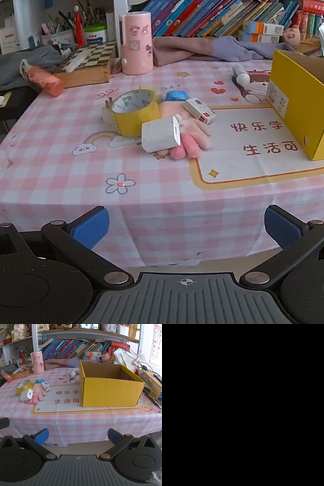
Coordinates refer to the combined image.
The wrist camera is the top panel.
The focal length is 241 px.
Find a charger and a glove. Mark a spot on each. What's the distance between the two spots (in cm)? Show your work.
Charger: at (160, 133), depth ≈ 32.8 cm
Glove: at (187, 137), depth ≈ 35.7 cm
Offset across the image ≈ 3.7 cm
Depth offset = 35.7 − 32.8 = 2.9 cm
Total distance = √(offset across the image² + depth offset²) = √(3.7² + 2.9²) = 4.7 cm
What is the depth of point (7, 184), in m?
0.283
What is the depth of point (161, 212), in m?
0.287
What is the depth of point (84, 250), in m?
0.073
